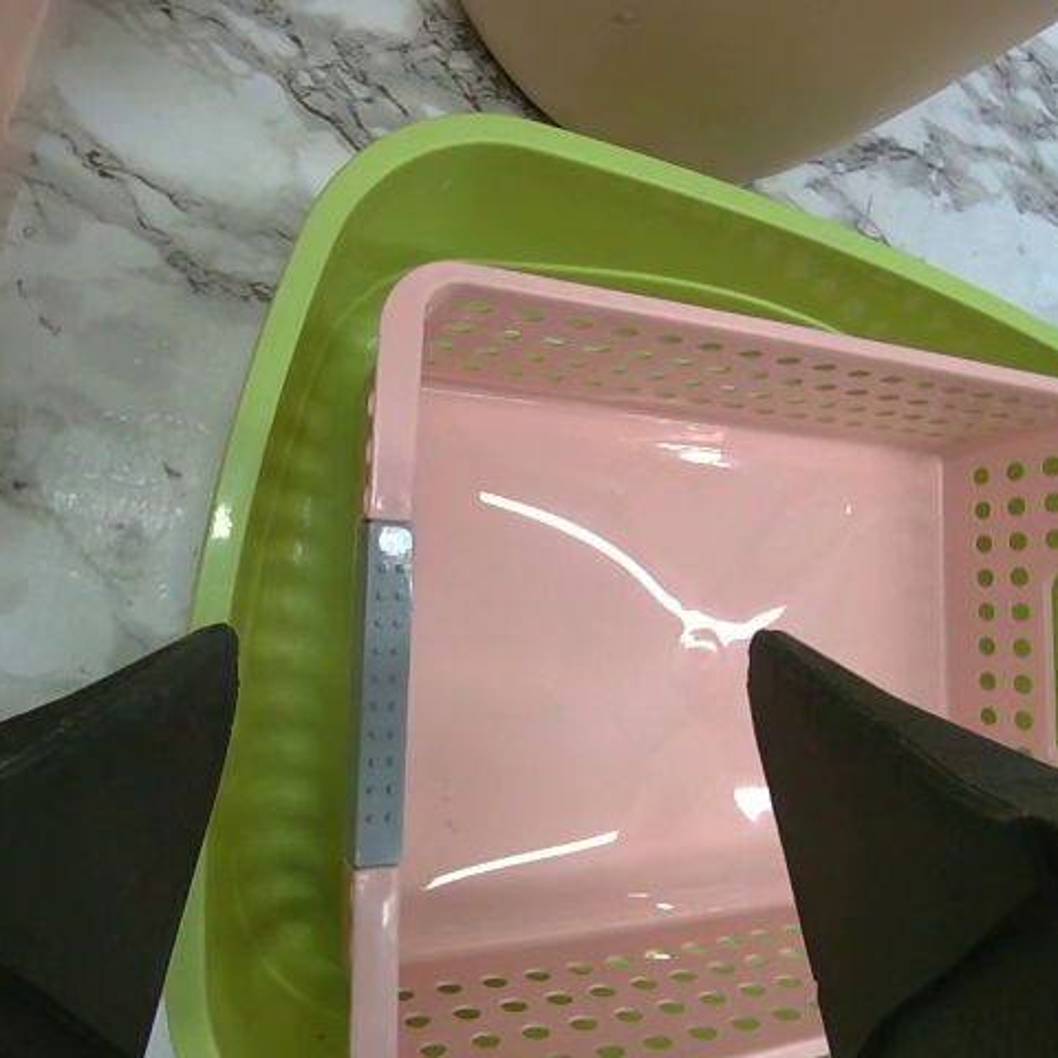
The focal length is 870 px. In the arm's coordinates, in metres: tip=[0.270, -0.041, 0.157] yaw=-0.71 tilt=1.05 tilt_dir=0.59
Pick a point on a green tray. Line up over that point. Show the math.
Green tray: at (292, 508)
Spot straight below the gripper: (396, 647)
Offset right in the image ~ -0.012 m
Offset up in the image ~ 0.043 m
Image right, in the arm's axes = (cos(yaw), sin(yaw)) = (cos(-0.71), sin(-0.71)) = (0.758, -0.652)
Image up, in the arm's axes = (-sin(yaw), cos(yaw)) = (0.652, 0.758)
Move = offset right * image right + offset up * image up = -0.012 * (0.758, -0.652) + 0.043 * (0.652, 0.758) = (0.019, 0.040) m
New position = tip + move = (0.270, -0.041) + (0.019, 0.040) = (0.289, -0.001) m
Length of the move = sqrt(0.019**2 + 0.040**2) = 0.044 m
Lined up to begin with (within 0.02 m)? 0.044 >= 0.02, so no
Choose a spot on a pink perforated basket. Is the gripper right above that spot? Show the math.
Pink perforated basket: at (699, 662)
Spot straight below the gripper: (396, 647)
Offset right in the image ~ 0.144 m
Offset up in the image ~ -0.007 m
Image right, in the arm's axes = (cos(yaw), sin(yaw)) = (cos(-0.71), sin(-0.71)) = (0.758, -0.652)
Image up, in the arm's axes = (-sin(yaw), cos(yaw)) = (0.652, 0.758)
Move = offset right * image right + offset up * image up = 0.144 * (0.758, -0.652) + (-0.007) * (0.652, 0.758) = (0.105, -0.099) m
New position = tip + move = (0.270, -0.041) + (0.105, -0.099) = (0.375, -0.140) m
Length of the move = sqrt(0.105**2 + (-0.099)**2) = 0.144 m
Lined up (within 0.02 m)? 0.144 >= 0.02, so no
